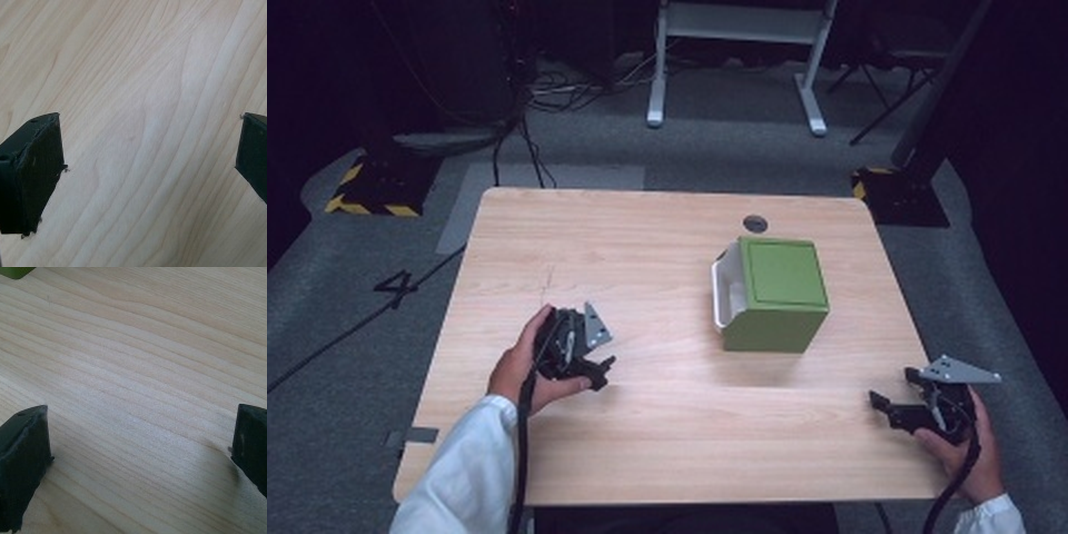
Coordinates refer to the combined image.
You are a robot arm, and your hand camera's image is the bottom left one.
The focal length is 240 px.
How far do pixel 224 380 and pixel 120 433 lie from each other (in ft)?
0.241

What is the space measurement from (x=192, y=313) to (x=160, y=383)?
0.068m

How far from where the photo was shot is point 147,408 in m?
0.141

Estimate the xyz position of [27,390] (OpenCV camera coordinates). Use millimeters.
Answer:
(-64, -6, 142)

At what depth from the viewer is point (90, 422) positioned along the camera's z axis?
0.444 feet

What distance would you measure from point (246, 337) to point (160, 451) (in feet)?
0.344

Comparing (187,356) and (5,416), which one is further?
(187,356)

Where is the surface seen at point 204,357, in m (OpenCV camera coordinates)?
(0.046, -0.028, 0.162)

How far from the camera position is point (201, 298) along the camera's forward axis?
18.9 centimetres

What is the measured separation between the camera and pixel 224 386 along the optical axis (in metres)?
0.152

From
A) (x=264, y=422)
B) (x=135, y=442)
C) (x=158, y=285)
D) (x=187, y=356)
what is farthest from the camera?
(x=158, y=285)

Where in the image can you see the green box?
[10, 272]

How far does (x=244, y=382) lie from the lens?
0.154 metres

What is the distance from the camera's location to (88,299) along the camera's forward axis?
0.593 feet

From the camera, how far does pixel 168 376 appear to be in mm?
153

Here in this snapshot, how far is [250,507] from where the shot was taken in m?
0.120

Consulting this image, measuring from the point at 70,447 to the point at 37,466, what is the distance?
0.044 m

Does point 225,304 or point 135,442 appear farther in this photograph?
point 225,304
